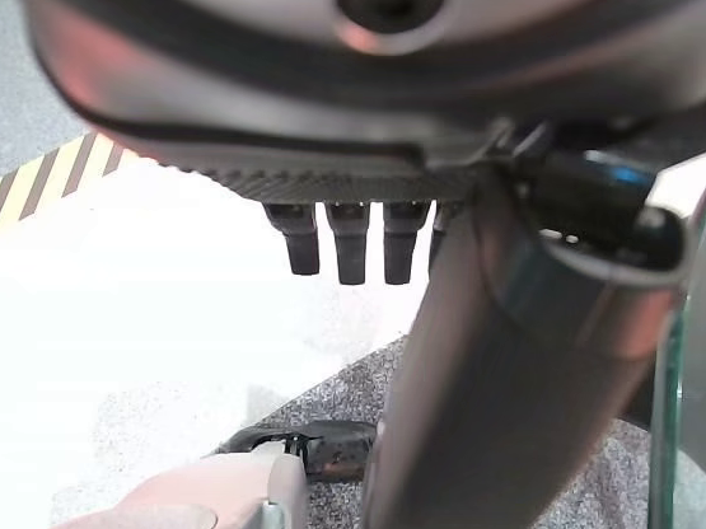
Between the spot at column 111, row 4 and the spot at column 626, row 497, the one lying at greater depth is the spot at column 626, row 497.
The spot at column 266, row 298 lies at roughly 53.6 centimetres from the camera.
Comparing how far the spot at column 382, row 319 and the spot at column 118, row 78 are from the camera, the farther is the spot at column 382, row 319.
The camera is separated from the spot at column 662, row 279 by 4.4 centimetres.
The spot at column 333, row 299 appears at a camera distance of 53.9 centimetres.
